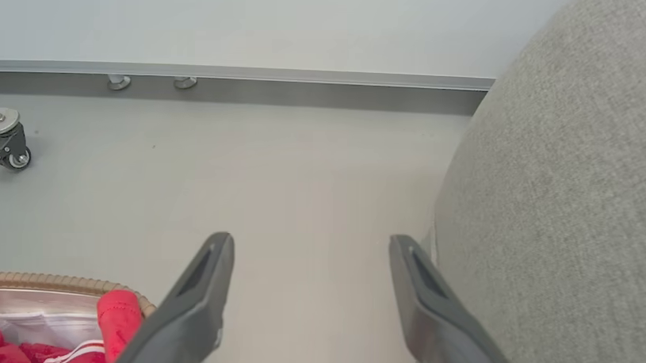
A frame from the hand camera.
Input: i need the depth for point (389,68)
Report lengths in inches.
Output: 21.5 in
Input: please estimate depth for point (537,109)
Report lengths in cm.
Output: 20.6 cm
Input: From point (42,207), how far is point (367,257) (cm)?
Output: 42.9 cm
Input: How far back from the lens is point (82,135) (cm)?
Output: 57.3 cm
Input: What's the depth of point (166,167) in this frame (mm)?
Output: 535 mm
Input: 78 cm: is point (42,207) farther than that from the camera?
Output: no
